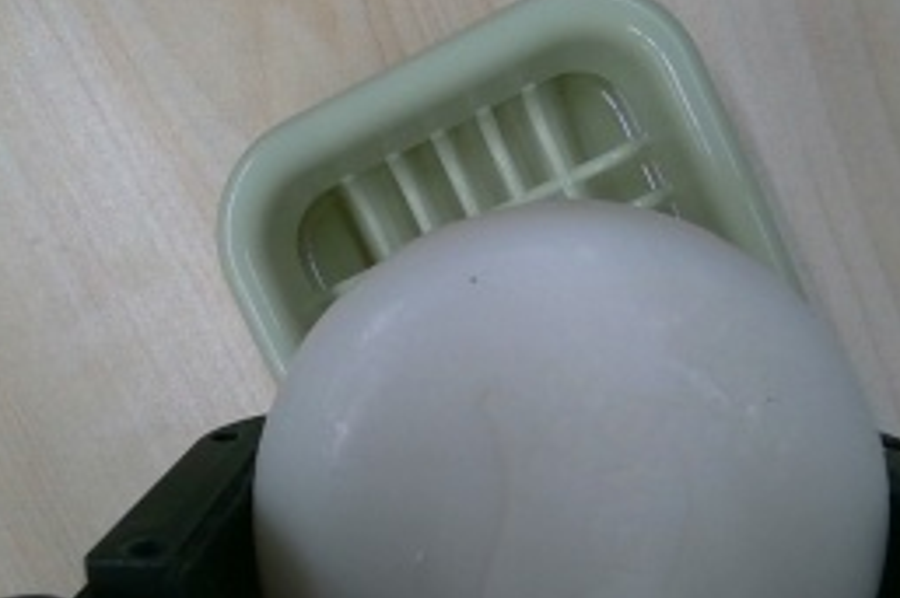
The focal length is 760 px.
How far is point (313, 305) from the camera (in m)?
0.133
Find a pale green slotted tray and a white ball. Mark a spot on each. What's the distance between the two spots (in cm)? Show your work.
Pale green slotted tray: at (558, 106), depth ≈ 13.5 cm
White ball: at (572, 466), depth ≈ 6.6 cm
Difference across the image ≈ 5.9 cm
Depth difference = 13.5 − 6.6 = 6.9 cm
Straight-line distance = √(difference across the image² + depth difference²) = √(5.9² + 6.9²) = 9.1 cm
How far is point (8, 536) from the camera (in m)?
0.166
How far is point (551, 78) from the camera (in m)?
0.132
